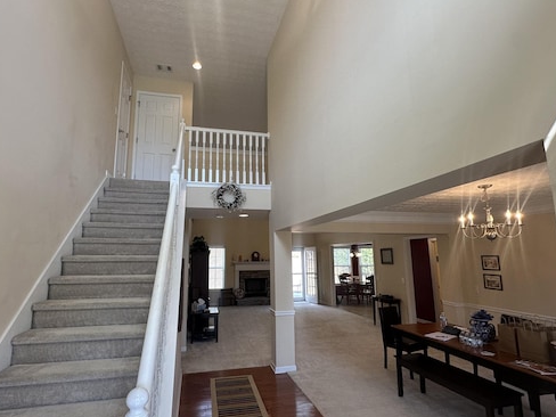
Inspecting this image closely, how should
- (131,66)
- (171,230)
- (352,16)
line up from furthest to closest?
(131,66), (352,16), (171,230)

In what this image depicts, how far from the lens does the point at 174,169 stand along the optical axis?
3.03 m

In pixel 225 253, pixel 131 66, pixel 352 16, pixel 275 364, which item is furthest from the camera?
pixel 225 253

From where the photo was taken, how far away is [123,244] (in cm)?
295

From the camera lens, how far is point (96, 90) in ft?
11.7

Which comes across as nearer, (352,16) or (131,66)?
(352,16)

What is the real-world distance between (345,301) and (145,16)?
10.4m

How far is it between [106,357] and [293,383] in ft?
9.28

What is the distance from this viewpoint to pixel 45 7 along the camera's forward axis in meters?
2.32

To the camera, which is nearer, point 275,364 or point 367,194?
point 367,194

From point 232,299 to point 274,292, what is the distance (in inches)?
243

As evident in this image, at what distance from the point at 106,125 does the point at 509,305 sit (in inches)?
272

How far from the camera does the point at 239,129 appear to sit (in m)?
8.05

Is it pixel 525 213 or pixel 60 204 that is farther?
pixel 525 213

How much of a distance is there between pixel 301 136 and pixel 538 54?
8.15ft

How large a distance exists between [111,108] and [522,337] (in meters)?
5.72

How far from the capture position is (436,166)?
157 cm

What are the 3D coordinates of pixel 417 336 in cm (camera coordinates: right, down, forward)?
(176, 164, 382)

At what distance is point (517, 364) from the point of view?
9.20 feet

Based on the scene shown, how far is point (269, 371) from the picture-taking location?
4.38 metres

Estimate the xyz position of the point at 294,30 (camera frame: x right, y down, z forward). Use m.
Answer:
(0.20, -2.40, 3.99)

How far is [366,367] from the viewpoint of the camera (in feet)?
15.1

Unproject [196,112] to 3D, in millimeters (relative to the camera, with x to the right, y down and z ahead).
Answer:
(-2045, -2376, 7112)
